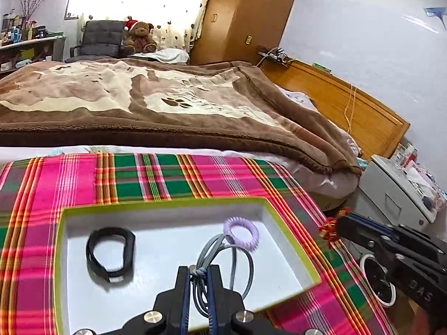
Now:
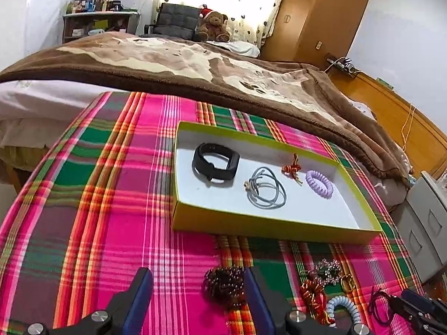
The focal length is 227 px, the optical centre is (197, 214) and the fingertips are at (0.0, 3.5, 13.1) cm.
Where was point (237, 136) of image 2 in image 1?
[131, 206]
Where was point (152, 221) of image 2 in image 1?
out of view
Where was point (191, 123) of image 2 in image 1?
[76, 207]
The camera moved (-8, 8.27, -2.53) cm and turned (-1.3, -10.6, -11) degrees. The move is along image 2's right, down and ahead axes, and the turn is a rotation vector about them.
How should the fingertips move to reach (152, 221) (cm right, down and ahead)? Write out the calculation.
Match in image 1: out of view, so can't triangulate
Estimated depth ≈ 20.0 cm
Right of the camera = (x - centre x) · depth / focal length = (152 - 197) · 20.0 / 227 = -4.0 cm
Down from the camera = (y - centre y) · depth / focal length = (221 - 214) · 20.0 / 227 = 0.6 cm
Offset = (right, down, depth) - fingertips = (-4.0, 0.6, 20.0) - (0.0, 3.5, 13.1) = (-4.0, -2.9, 6.9) cm
Would the fingertips close on that exact spot? no
